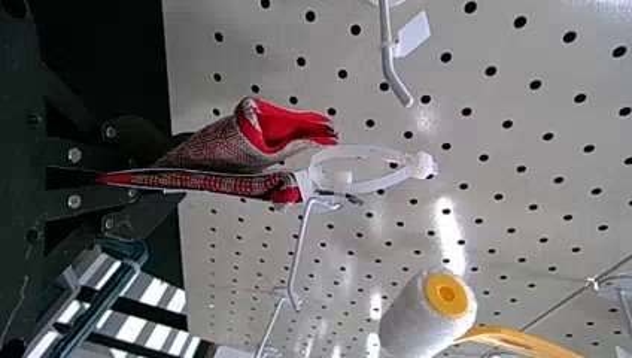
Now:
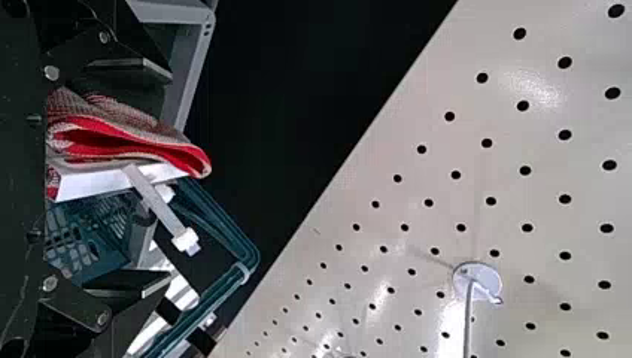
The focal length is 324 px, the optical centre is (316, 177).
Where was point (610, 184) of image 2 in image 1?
[351, 89]
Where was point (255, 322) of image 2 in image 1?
[200, 291]
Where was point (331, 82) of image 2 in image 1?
[131, 77]
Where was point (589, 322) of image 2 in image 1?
[400, 197]
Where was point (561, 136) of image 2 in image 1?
[299, 64]
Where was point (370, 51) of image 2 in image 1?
[140, 39]
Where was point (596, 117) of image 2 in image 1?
[312, 40]
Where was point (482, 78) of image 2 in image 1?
[219, 37]
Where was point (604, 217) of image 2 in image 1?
[363, 116]
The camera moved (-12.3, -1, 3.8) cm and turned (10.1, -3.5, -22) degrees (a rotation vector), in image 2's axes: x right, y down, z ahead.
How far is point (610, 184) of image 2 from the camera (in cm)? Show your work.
In image 1: (351, 89)
Lens distortion: small
With the camera's turn undone = (351, 89) rotated by (-10.1, 3.5, 22) degrees = (389, 169)
Parallax in x = 389 - 610 = -221 px
Pixels from centre = 389 - 316 = 73 px
Depth = (focal length · move right - pixels from centre · move ahead) / parallax = (324 · (-12.3) - 73 · 3.8) / (-221) = (-3985.2 - 277.4) / (-221) = -4262.6 / (-221) = 19.3 cm
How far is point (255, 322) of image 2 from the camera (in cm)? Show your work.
In image 1: (200, 291)
Lens distortion: small
With the camera's turn undone = (200, 291) rotated by (-10.1, 3.5, 22) degrees = (168, 303)
Parallax in x = 168 - 255 = -87 px
Pixels from centre = 168 - 316 = -148 px
Depth = (focal length · move right - pixels from centre · move ahead) / parallax = (324 · (-12.3) - (-148) · 3.8) / (-87) = (-3985.2 - (-562.4)) / (-87) = -3422.8 / (-87) = 39.3 cm
